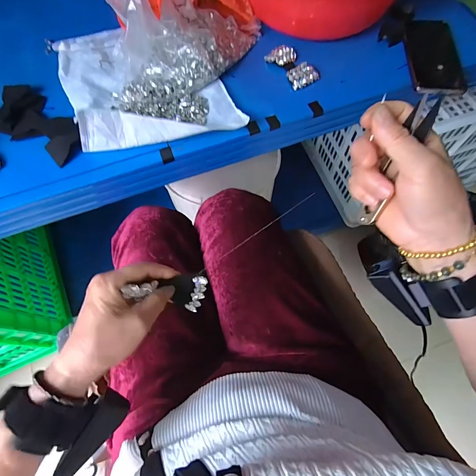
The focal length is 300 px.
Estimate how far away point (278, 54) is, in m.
0.48
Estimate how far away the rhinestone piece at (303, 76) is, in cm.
46.7
